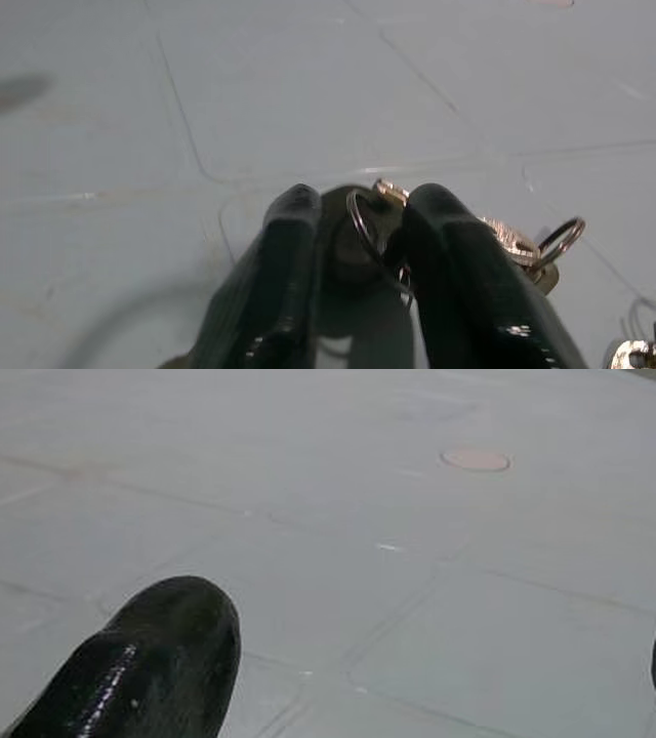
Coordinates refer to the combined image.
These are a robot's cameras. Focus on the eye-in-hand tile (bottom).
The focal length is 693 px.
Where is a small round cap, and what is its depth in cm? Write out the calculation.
Location: (475, 458)
Endpoints: (442, 455), (510, 464)
Size in the image = sqrt((510 - 442)^2 + (464 - 455)^2) = 69 px
True size: about 4.9 cm
Distance = focal length * true size / size in the image = 693 * 4.9 / 69 = 49.2 cm
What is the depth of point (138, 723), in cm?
6.7
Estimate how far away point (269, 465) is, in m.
0.452
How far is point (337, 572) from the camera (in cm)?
32.9
